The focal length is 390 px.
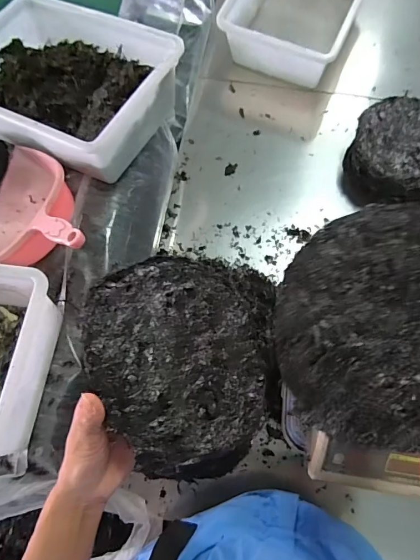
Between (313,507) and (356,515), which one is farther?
(356,515)

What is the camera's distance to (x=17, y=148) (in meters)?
0.78

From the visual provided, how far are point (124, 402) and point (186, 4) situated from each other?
1.02 metres

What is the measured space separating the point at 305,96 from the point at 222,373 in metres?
0.85

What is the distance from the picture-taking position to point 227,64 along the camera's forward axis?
1.06 m

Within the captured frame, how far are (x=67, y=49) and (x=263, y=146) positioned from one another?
433mm

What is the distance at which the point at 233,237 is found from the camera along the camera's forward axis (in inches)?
34.11

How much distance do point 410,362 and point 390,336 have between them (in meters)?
0.03

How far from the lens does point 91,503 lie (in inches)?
13.84

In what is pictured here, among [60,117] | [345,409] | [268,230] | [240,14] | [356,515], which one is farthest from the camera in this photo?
[240,14]

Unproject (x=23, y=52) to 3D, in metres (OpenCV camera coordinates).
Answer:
(-0.342, -0.412, 0.805)

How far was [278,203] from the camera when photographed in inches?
34.81

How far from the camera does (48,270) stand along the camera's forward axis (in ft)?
2.25

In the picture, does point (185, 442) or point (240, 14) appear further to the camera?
point (240, 14)

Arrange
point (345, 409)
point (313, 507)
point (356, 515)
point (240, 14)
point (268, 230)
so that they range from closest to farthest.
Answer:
point (345, 409) < point (313, 507) < point (356, 515) < point (268, 230) < point (240, 14)

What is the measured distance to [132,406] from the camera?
33.7 centimetres

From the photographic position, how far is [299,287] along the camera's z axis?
34.1cm

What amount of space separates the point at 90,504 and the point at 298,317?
0.26 m

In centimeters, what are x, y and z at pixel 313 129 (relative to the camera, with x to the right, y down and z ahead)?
(24.7, -34.6, 95.9)

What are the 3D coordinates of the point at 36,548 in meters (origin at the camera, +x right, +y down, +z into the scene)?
(-0.156, 0.242, 0.331)

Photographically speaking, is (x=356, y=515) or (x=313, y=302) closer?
(x=313, y=302)

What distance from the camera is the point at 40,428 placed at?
0.59 meters

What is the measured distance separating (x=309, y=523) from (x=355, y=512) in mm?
200
